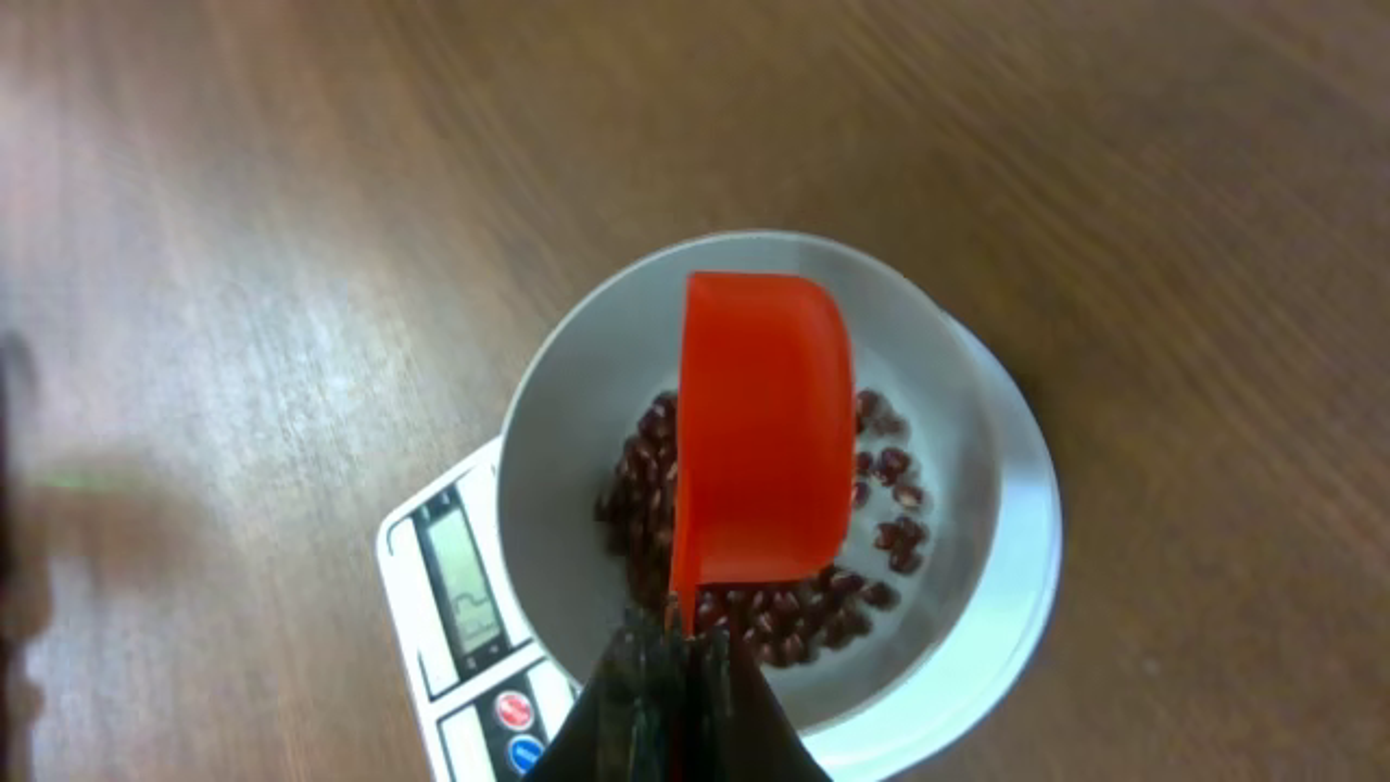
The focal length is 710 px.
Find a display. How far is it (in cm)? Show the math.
Position in the image: (457, 555)
Endpoints: (445, 515), (482, 644)
Size in pixels = sqrt((482 - 445)**2 + (644 - 515)**2) = 134 px
Actual size ~ 4.9 cm
Distance = focal length * actual size / size in pixels = 710 * 4.9 / 134 = 26.0 cm
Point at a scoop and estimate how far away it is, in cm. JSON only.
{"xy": [765, 413], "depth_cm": 10.7}
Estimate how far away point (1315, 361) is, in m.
0.208
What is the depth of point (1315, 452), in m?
0.200
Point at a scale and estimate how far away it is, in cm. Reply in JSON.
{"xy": [489, 687], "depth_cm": 23.4}
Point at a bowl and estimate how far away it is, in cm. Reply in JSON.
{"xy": [604, 366], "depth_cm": 20.0}
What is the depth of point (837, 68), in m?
0.298
